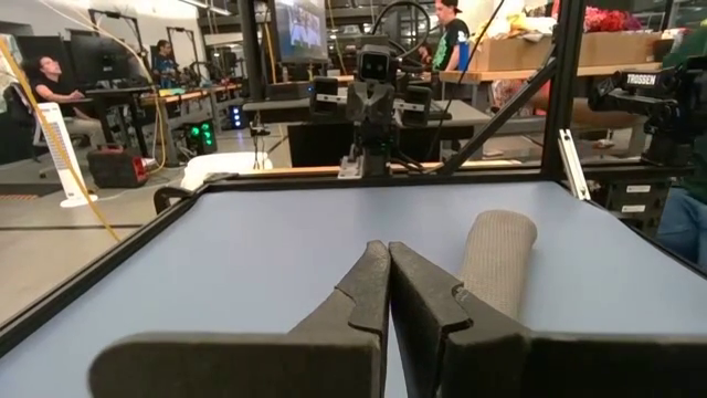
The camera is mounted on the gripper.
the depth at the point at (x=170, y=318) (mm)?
Around 371 mm.

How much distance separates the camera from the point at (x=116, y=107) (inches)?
That's 125.3 in.

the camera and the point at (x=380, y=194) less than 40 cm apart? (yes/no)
no

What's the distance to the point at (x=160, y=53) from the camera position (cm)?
Approximately 361.0 cm.

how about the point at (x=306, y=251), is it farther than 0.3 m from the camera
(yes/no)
yes

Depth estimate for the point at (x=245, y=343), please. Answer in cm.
3.5 cm or so.

